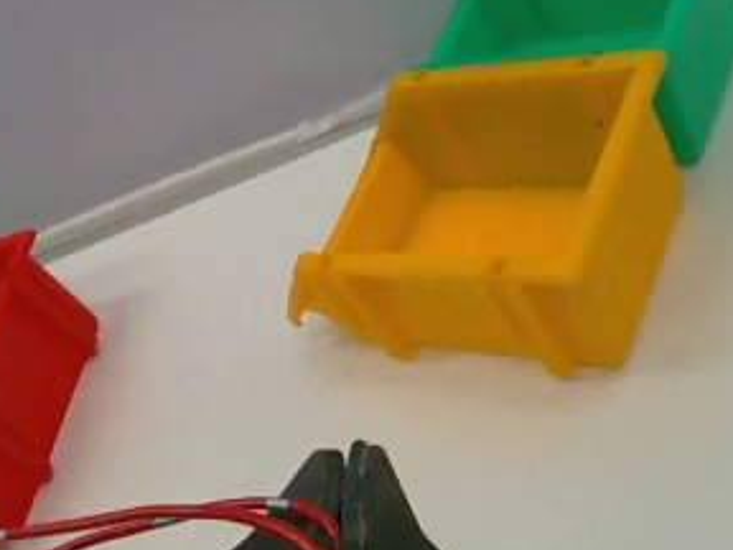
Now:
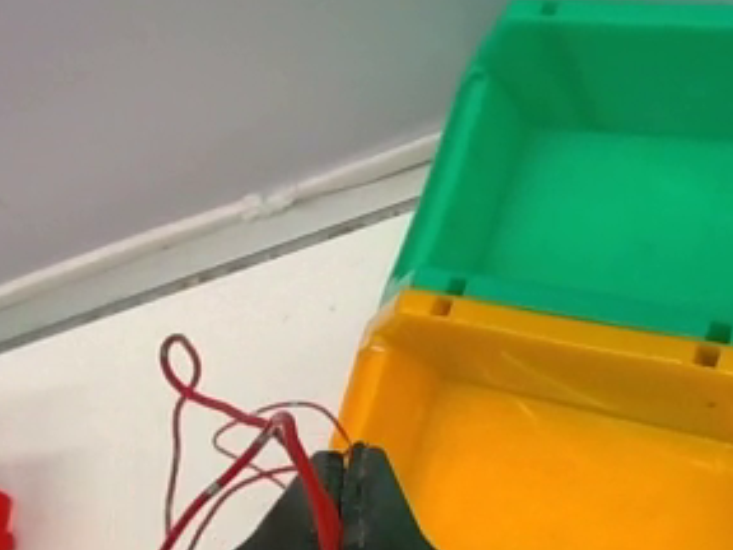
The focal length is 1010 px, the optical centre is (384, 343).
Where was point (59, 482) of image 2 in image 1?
[137, 311]
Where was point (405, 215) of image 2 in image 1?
hidden
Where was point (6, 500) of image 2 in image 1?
[96, 320]
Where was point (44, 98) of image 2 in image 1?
[161, 16]
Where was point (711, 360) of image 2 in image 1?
[587, 64]
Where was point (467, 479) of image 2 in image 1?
[441, 247]
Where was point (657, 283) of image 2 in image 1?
hidden
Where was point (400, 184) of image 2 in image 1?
hidden
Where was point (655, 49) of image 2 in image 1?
out of view
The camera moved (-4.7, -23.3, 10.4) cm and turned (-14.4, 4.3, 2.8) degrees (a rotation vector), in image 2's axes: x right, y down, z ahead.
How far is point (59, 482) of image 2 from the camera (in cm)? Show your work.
Same point in image 1: (137, 311)
Lens distortion: small
Without the rotation = (137, 311) rotated by (14.4, -4.3, -2.8) degrees = (35, 61)
Disparity in y = 61 − 482 = -421 px
Pixels from centre = 61 − 343 = -282 px
Depth = (focal length × move down − pixels from centre × move ahead) ÷ disparity = (1010 × (-23.3) − (-282) × 10.4) ÷ (-421) = (-23533 − (-2932.8)) ÷ (-421) = -20600.2 ÷ (-421) = 48.9 cm
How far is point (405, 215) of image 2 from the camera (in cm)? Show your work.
Same point in image 1: hidden, so can't triangulate
Estimated depth ≈ 46.1 cm
